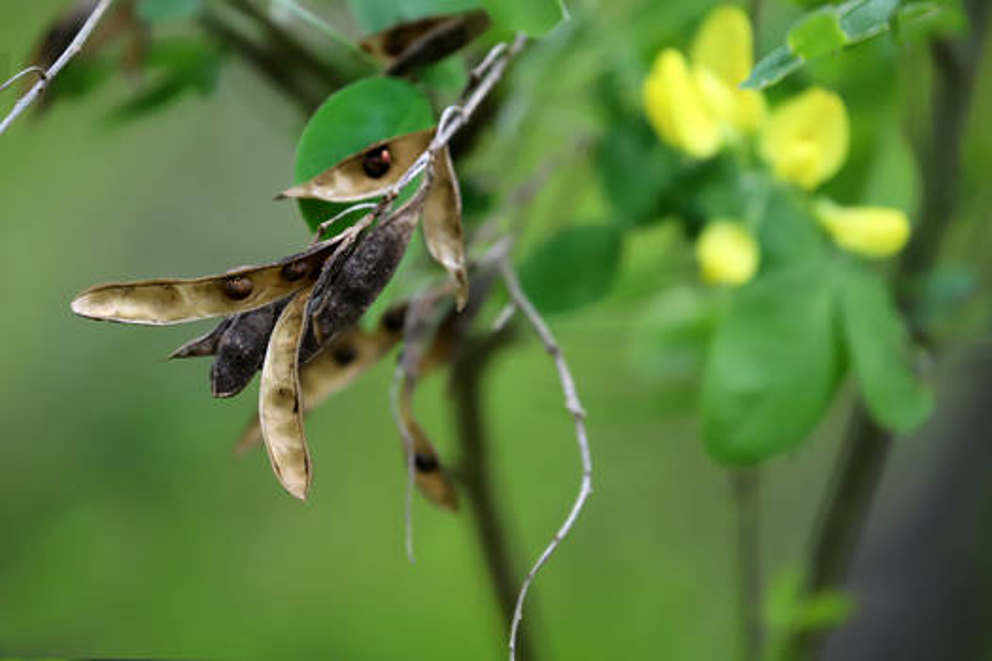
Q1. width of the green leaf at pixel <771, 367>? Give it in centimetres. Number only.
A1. 1.7

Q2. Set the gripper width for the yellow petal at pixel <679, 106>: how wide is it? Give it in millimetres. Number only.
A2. 7

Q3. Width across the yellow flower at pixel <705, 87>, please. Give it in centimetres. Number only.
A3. 1.5

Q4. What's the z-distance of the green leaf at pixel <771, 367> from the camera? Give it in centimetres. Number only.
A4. 19.8

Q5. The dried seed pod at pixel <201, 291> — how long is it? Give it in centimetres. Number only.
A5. 2.6

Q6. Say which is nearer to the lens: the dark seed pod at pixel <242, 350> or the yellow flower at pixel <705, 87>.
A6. dark seed pod

